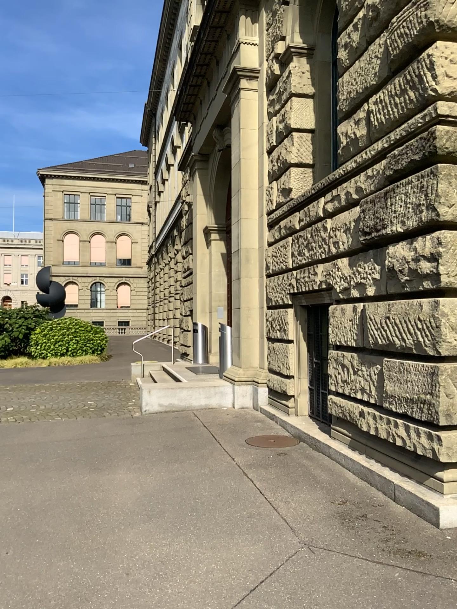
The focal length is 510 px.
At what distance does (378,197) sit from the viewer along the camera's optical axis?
468cm

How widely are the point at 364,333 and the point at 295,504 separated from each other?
68.2 inches

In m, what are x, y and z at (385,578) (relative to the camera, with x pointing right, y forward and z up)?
(0.92, 2.97, -1.64)

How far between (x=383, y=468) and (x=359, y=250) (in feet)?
6.69

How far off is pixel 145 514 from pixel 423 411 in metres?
2.27

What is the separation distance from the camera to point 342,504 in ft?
13.1

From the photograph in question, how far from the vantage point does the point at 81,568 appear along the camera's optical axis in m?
3.05

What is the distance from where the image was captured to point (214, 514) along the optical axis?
3.84 meters

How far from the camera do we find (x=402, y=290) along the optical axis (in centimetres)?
430

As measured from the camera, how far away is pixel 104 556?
320cm

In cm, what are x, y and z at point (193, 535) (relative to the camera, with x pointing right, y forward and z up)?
(-24, 351, -164)

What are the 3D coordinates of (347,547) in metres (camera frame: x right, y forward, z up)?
(0.79, 3.35, -1.64)

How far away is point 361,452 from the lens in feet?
16.0

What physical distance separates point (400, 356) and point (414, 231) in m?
1.05

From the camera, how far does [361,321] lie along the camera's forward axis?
193 inches

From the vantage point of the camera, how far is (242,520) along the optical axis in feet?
12.2
